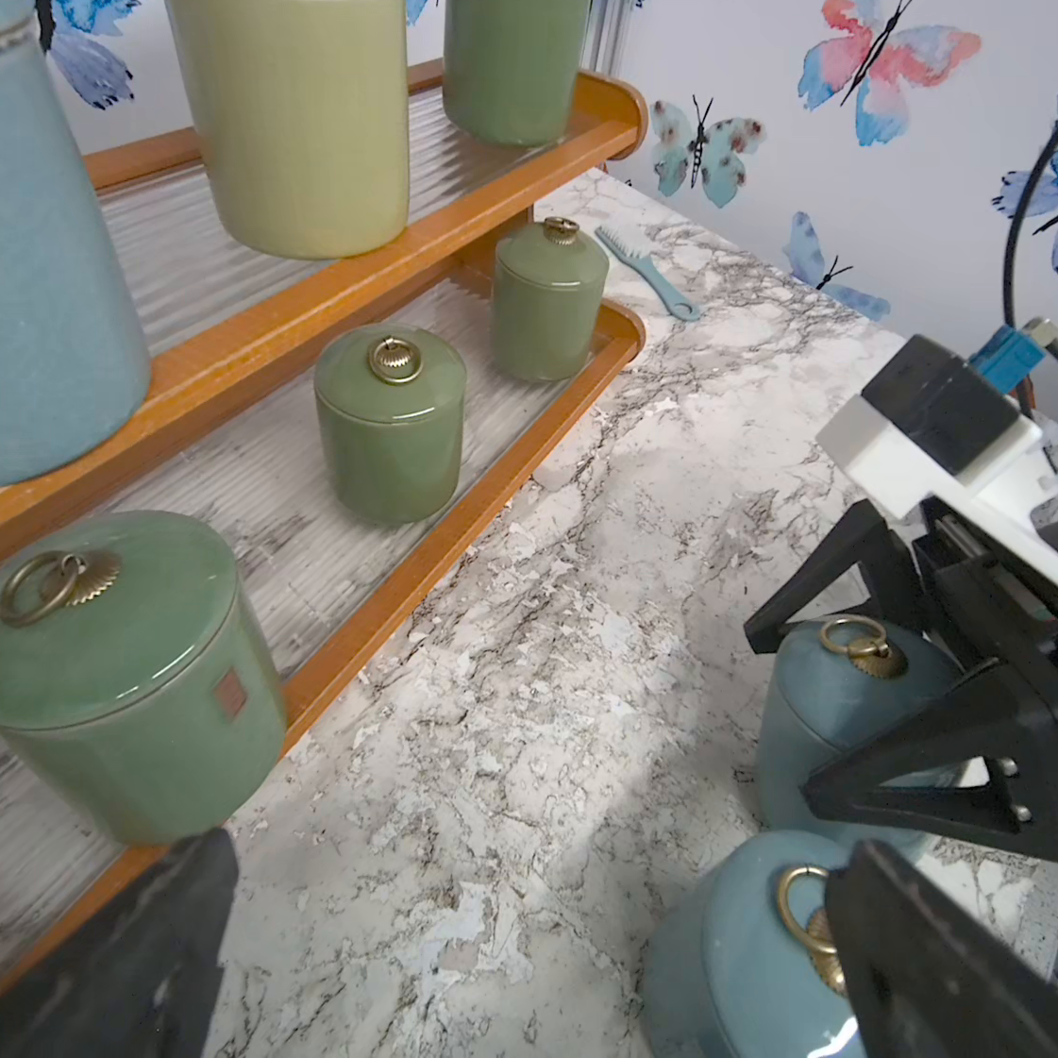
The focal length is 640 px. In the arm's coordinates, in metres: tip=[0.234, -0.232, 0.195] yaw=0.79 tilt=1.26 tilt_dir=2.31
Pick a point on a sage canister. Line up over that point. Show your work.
Sage canister: pixel (111, 659)
Spot straight below the gripper: (450, 1047)
Gap right in the image ≈ -0.109 m
Gap up in the image ≈ 0.068 m
Image right, in the arm's axes = (cos(yaw), sin(yaw)) = (cos(0.79), sin(0.79)) = (0.704, 0.710)
Image up, in the arm's axes = (-sin(yaw), cos(yaw)) = (-0.710, 0.704)
Move = gap right × image right + gap up × image up = -0.109 × (0.704, 0.710) + 0.068 × (-0.710, 0.704) = (-0.125, -0.030) m
Target = tip + move = (0.234, -0.232) + (-0.125, -0.030) = (0.109, -0.262) m
Length of the move = √((-0.125)² + (-0.030)²) = 0.129 m
Lined up to begin with (within 0.02 m)? 0.129 ≥ 0.02, so no
